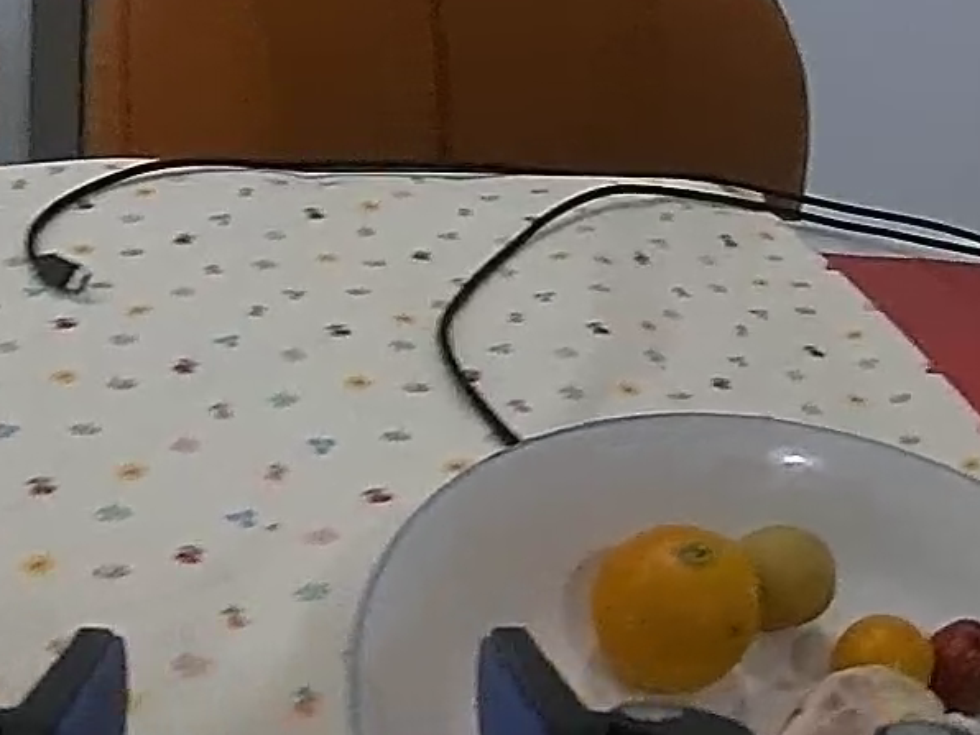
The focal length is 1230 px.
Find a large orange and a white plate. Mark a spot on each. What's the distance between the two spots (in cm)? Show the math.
Large orange: pixel (671, 600), depth ≈ 25.5 cm
White plate: pixel (499, 548), depth ≈ 27.1 cm
Offset in the image plane ≈ 3.7 cm
Depth offset = 27.1 - 25.5 = 1.6 cm
Straight-line distance = √(offset in the image plane² + depth offset²) = √(3.7² + 1.6²) = 4.0 cm
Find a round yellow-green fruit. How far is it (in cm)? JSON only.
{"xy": [791, 563], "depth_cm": 27.7}
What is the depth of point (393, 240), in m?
0.472
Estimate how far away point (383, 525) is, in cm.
32.0
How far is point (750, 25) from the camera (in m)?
0.711
